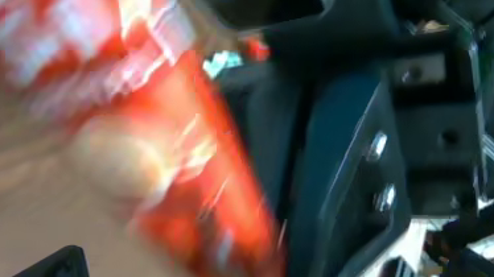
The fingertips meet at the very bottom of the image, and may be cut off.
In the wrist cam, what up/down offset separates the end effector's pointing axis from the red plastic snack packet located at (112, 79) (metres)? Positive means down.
-0.048

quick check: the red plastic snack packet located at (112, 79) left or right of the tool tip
left

